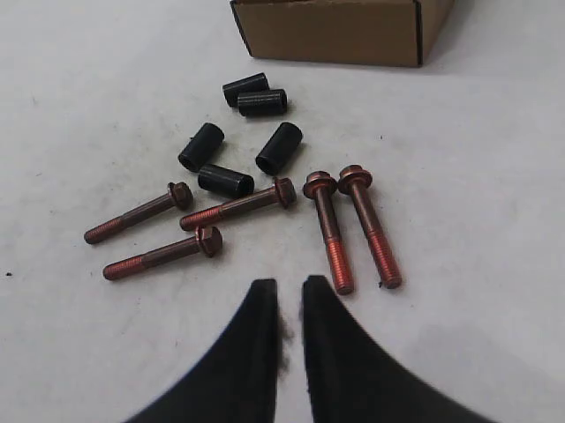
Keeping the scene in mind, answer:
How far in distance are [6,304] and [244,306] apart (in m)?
0.24

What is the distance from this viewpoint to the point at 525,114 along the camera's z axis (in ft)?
0.86

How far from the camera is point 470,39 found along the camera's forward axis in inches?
12.65

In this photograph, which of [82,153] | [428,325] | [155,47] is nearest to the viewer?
[428,325]

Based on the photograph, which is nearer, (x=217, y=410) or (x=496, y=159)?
(x=217, y=410)

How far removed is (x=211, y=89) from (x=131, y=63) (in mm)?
121

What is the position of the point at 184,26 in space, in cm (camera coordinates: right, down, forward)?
(-10.7, -17.7, 46.3)

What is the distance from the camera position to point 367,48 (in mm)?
317

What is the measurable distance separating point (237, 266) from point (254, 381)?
6.71 inches

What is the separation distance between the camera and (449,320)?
19.7cm

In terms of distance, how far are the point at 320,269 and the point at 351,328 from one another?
0.14 meters

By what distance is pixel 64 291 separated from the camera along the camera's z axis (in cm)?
26.8

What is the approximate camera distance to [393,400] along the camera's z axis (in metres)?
0.07

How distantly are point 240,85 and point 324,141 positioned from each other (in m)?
0.09

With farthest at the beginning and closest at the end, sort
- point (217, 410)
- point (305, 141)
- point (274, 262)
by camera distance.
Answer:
point (305, 141) → point (274, 262) → point (217, 410)

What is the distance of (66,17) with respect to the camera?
57.2 centimetres

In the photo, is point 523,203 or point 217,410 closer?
point 217,410

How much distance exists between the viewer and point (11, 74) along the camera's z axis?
0.50m

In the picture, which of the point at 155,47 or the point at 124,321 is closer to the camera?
the point at 124,321

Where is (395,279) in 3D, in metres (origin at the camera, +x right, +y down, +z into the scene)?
(0.052, 0.042, 0.208)

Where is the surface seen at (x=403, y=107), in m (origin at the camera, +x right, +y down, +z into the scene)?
(0.080, -0.058, 0.293)

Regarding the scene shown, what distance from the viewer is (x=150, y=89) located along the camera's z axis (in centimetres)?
39.8

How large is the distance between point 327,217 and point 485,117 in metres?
0.12
